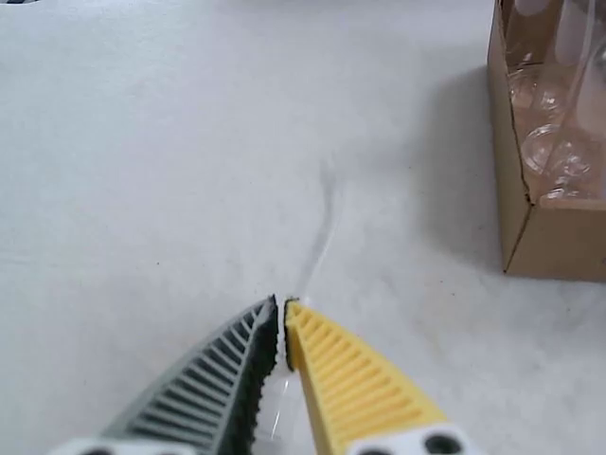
What's the depth of the point at [497, 352] in this frame?
A. 11.5 cm
B. 17.9 cm

B.

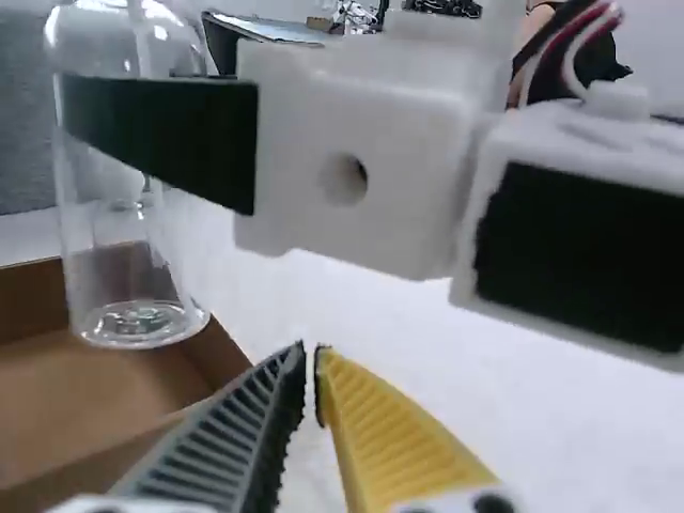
What's the depth of the point at [609, 328] in this frame?
A. 5.0 cm
B. 10.5 cm
C. 7.2 cm

C.

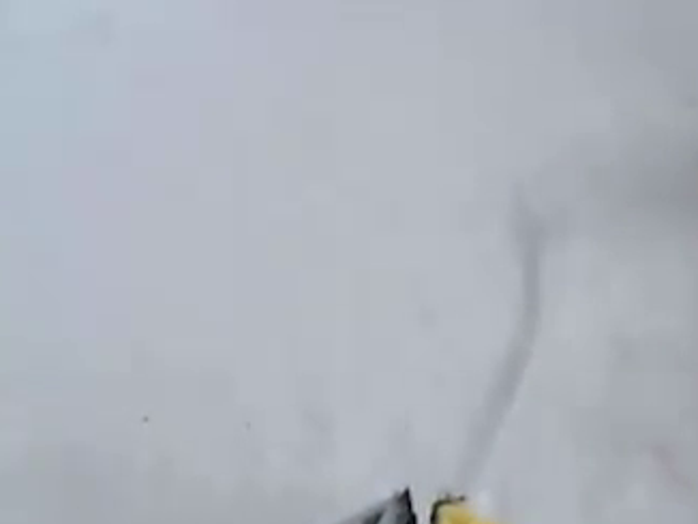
What's the depth of the point at [247, 313] in this frame?
A. 17.1 cm
B. 25.9 cm

B.

